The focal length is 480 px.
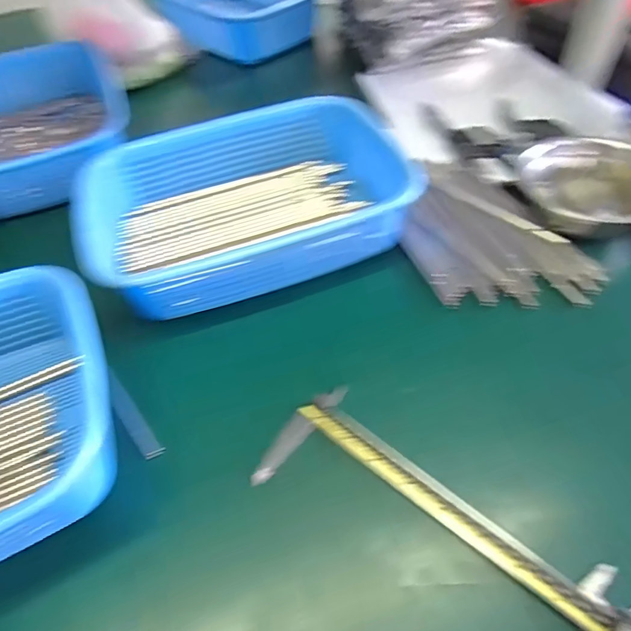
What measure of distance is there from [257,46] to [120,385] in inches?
21.50

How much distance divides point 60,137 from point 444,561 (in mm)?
632

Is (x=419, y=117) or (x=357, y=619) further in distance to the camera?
(x=419, y=117)

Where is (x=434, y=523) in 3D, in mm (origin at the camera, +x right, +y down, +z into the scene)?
(75, 130, 301)

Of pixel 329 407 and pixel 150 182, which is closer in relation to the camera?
pixel 329 407

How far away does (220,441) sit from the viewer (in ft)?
1.473

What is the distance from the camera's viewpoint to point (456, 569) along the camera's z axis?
0.285 metres

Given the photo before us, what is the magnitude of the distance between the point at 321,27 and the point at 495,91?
1.011 ft

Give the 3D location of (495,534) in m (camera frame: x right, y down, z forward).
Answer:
(0.108, 0.132, 0.290)

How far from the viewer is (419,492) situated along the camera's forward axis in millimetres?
312

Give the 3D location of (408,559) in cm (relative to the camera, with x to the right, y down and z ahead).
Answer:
(5.7, 14.9, 29.3)

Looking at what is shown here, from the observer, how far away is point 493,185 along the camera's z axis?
492 millimetres

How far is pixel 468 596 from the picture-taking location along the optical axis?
0.278 meters

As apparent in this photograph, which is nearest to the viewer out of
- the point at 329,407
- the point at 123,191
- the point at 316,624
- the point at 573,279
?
the point at 316,624

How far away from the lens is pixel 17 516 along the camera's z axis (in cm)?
29.9

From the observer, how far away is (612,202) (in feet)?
1.464

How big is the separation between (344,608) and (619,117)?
19.65 inches

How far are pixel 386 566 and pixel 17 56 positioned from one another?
28.96 inches

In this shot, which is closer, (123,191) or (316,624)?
(316,624)

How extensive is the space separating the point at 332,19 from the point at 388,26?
15.6 cm

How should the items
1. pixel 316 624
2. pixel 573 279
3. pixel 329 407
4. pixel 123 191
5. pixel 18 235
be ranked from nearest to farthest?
pixel 316 624
pixel 329 407
pixel 573 279
pixel 123 191
pixel 18 235

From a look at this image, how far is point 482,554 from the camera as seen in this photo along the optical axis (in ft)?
0.935

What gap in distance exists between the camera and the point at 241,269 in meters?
0.443
